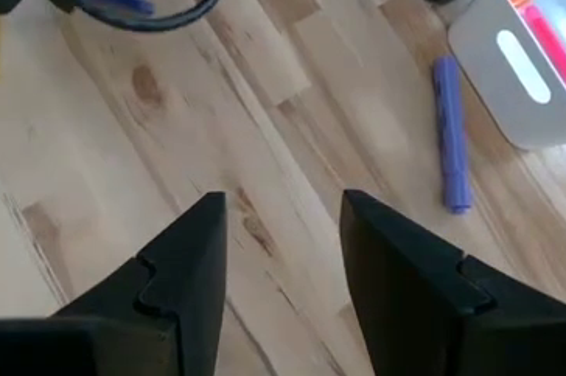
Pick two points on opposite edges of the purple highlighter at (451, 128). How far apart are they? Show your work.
Physical span ≈ 12.2 cm
Opposite edges: (445, 56), (458, 212)
Apparent span = sqrt((458 - 445)^2 + (212 - 56)^2) = 157 px
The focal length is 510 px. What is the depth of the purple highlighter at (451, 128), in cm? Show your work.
Depth = focal length * physical span / apparent span = 510 * 12.2 / 157 = 39.6 cm
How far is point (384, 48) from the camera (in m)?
0.405
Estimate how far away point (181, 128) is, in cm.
35.5
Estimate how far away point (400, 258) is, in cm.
7.4
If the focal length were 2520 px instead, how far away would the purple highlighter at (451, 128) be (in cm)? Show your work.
Depth = focal length * physical span / apparent span = 2520 * 12.2 / 157 = 195.8 cm
